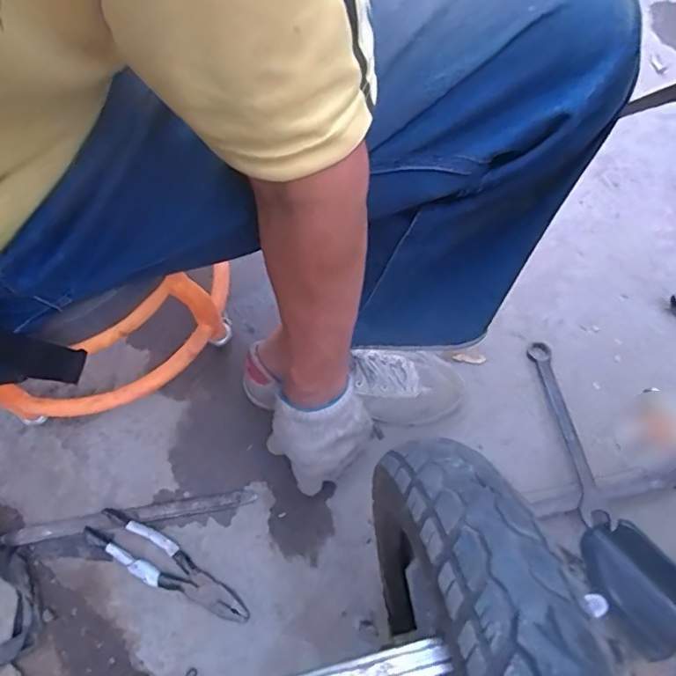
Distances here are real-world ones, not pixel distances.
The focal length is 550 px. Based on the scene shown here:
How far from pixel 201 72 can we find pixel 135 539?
52.8 cm

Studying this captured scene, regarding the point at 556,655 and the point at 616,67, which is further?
the point at 616,67

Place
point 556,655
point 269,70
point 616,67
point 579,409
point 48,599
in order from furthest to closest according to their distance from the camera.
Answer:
point 579,409 → point 48,599 → point 616,67 → point 269,70 → point 556,655

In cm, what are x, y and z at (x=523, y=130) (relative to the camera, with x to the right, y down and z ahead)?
(11.7, -13.0, 34.3)

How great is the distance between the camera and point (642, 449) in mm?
659

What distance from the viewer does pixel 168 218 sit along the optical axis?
403 millimetres

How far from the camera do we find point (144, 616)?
578mm

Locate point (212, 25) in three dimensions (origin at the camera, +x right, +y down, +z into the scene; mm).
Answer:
(-51, -128, 223)

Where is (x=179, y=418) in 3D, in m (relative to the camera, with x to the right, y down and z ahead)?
(-0.195, 0.099, 0.670)

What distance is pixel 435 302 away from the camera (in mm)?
523

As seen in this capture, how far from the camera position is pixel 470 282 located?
0.504 metres

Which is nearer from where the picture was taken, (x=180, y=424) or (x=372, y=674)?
(x=372, y=674)

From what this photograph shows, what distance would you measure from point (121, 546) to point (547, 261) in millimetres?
656

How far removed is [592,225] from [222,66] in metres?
0.701

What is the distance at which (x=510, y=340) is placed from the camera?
28.59 inches

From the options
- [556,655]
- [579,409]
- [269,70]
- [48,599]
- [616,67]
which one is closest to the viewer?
[556,655]

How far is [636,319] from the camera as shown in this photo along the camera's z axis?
2.427ft

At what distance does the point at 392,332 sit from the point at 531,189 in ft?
0.611

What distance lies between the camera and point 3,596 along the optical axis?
57.8cm

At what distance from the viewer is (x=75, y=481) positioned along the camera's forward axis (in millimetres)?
635

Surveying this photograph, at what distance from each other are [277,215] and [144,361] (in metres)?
0.427

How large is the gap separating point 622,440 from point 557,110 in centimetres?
47.3

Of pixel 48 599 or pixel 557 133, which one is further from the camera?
pixel 48 599
